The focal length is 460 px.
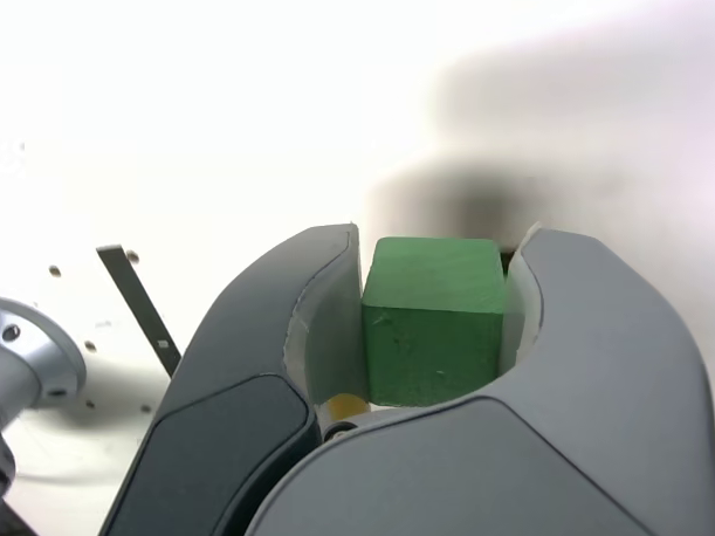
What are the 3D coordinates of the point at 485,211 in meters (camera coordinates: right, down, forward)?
(0.070, -0.031, 0.249)

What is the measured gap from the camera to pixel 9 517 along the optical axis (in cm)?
50.7

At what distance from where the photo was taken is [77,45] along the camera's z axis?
23.3cm

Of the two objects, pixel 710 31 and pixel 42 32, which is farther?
pixel 42 32

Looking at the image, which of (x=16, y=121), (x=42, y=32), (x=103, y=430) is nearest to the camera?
(x=42, y=32)

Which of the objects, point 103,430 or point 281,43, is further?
point 103,430

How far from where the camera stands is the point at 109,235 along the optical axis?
0.956 ft

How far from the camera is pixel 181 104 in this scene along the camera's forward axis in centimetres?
24.2

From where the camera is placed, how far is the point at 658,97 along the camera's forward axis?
0.21 m

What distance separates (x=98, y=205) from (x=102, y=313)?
3.46 inches

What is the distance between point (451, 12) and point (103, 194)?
0.724ft

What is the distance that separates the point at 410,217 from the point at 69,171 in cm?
20.4

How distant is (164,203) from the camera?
0.27 meters

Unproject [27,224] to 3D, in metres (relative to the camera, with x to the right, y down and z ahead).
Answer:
(-0.215, -0.029, 0.296)

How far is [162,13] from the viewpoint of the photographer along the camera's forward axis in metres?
0.22

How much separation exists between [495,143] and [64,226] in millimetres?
268

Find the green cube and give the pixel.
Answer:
(434, 321)

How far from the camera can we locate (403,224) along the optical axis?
0.850ft
